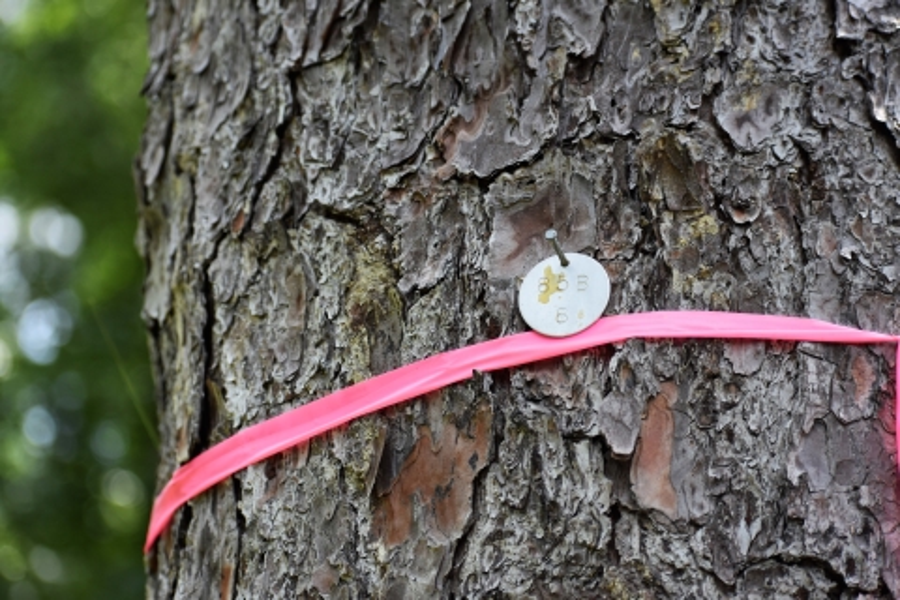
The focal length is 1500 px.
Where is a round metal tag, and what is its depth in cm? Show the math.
Pixel: (563, 295)
Opposite edges: (522, 315), (606, 274)
Apparent span = √((606 - 522)² + (315 - 274)²) = 93 px
Real span ≈ 3.2 cm
Distance from the camera = focal length × real span / apparent span = 1500 × 3.2 / 93 = 51.6 cm
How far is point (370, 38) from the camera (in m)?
0.579
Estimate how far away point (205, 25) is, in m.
0.653
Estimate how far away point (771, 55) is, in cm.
52.1
